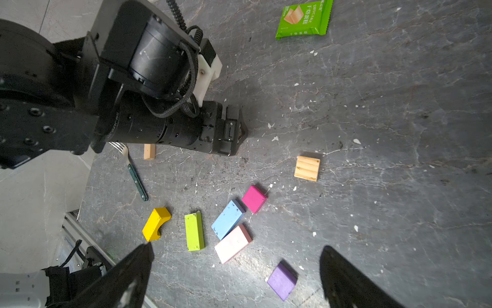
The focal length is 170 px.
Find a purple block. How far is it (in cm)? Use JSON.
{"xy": [282, 280], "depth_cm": 23.3}
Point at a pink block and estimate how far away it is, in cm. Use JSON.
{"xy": [236, 241], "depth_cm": 27.3}
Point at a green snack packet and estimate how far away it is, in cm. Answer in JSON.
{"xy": [305, 19], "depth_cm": 27.7}
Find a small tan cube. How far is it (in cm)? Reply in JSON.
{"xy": [308, 165], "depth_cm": 24.1}
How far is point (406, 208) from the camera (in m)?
0.20
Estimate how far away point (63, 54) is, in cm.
13.5
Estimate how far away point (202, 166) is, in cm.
34.9
